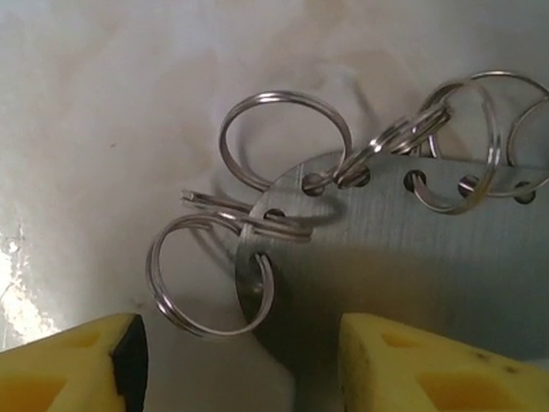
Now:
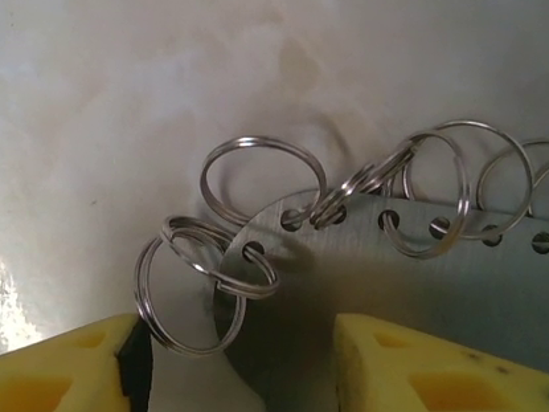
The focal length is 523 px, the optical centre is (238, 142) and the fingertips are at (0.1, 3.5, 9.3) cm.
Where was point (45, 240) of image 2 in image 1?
[63, 183]
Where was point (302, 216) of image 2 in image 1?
[324, 181]
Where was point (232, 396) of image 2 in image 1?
[261, 372]
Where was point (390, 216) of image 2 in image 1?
[418, 175]
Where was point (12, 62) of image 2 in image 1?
[27, 0]
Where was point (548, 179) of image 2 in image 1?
out of view
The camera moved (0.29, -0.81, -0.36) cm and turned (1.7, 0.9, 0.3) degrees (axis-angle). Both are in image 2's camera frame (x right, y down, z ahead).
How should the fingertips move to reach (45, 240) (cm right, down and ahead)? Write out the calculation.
Match in image 1: (63, 183)
Lens distortion: small
Without the rotation = (63, 183) rotated by (-1.7, -0.9, -0.3) degrees = (54, 200)
Disparity in y = 200 − 240 = -40 px
Pixels from centre = 200 − 142 = 58 px
Depth = (focal length × move down − pixels from centre × move ahead) / disparity = (523 × (-0.81) − 58 × (-0.36)) / (-40) = (-423.63 − (-20.88)) / (-40) = -402.75 / (-40) = 10.1 cm
Right of the camera = (x − centre x) × depth / focal length = (45 − 238) × 10.1 / 523 = -3.7 cm
Down from the camera = (y − centre y) × depth / focal length = (240 − 142) × 10.1 / 523 = 1.9 cm
Offset = (right, down, depth) − fingertips = (-3.7, 1.9, 10.1) − (0.1, 3.5, 9.3) = (-3.8, -1.6, 0.8) cm
Would the fingertips close on that exact spot? maybe
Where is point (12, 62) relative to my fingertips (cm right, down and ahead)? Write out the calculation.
Match in image 1: (27, 0)
Lens distortion: small
Without the rotation = (27, 0) rotated by (-1.7, -0.9, -0.3) degrees = (18, 17)
Disparity in y = 17 − 62 = -45 px
Pixels from centre = 17 − 142 = -125 px
Depth = (focal length × move down − pixels from centre × move ahead) / disparity = (523 × (-0.81) − (-125) × (-0.36)) / (-45) = (-423.63 − 45) / (-45) = -468.63 / (-45) = 10.4 cm
Right of the camera = (x − centre x) × depth / focal length = (12 − 238) × 10.4 / 523 = -4.5 cm
Down from the camera = (y − centre y) × depth / focal length = (62 − 142) × 10.4 / 523 = -1.6 cm
Offset = (right, down, depth) − fingertips = (-4.5, -1.6, 10.4) − (0.1, 3.5, 9.3) = (-4.6, -5.1, 1.1) cm
Would the fingertips close on that exact spot? no
